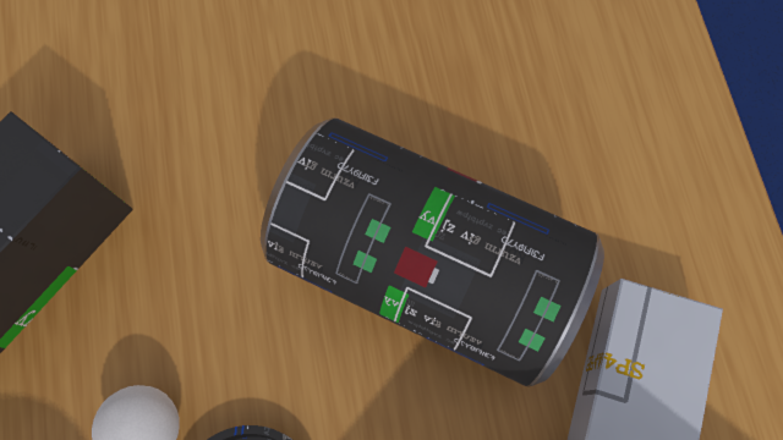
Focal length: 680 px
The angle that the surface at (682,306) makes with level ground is 1 degree.
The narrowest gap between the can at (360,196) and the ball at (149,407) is 67 millimetres.
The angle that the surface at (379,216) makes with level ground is 8 degrees.
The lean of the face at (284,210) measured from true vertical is 60 degrees.
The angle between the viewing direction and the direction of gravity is 16 degrees.
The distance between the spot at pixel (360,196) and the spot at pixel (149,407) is 117 millimetres.
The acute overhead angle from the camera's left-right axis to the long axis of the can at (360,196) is 26 degrees.
